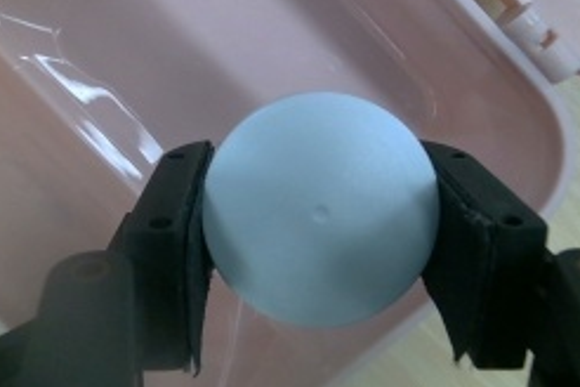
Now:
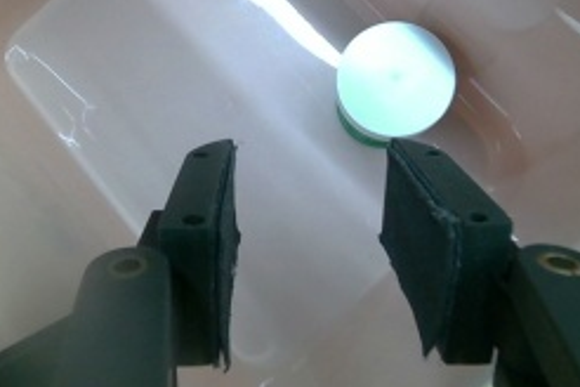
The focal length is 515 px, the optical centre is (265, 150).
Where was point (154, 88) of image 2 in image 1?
[126, 48]
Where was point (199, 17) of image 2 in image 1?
out of view
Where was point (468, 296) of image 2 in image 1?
on the gripper
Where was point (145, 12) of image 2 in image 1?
out of view
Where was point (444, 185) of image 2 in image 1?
on the gripper
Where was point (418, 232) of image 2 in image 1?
on the gripper
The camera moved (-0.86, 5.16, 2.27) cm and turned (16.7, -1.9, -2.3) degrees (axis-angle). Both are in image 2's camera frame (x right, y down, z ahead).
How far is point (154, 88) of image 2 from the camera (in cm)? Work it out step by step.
In image 1: (126, 48)
Lens distortion: small
With the camera's turn undone = (126, 48) rotated by (-16.7, 1.9, 2.3) degrees = (147, 195)
Disparity in y = 195 - 88 = 107 px
Pixels from centre = 195 - 150 = 45 px
Depth = (focal length * move down - pixels from centre * move ahead) / disparity = (515 * 5.16 - 45 * 2.27) / 107 = (2657.4 - 102.15) / 107 = 2555.25 / 107 = 23.9 cm
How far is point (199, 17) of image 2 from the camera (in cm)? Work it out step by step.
In image 1: out of view, so can't triangulate
Depth: about 24.0 cm
